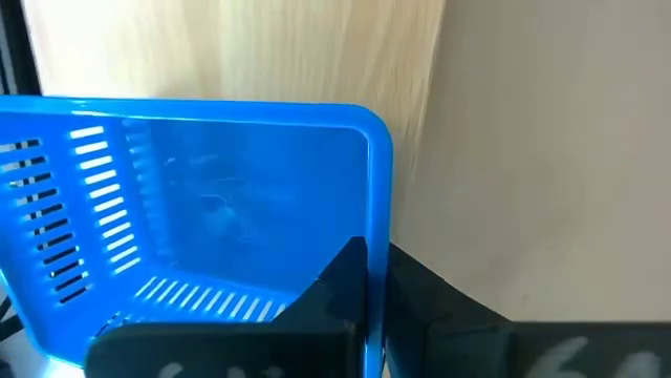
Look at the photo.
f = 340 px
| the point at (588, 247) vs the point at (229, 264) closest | the point at (588, 247) |
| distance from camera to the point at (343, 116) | 7.2 cm |
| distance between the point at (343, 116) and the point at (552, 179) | 12.9 cm |
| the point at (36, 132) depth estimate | 14.9 cm |
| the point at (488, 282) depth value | 18.3 cm |
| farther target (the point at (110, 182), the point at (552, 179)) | the point at (110, 182) |
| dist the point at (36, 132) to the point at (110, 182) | 4.3 cm |
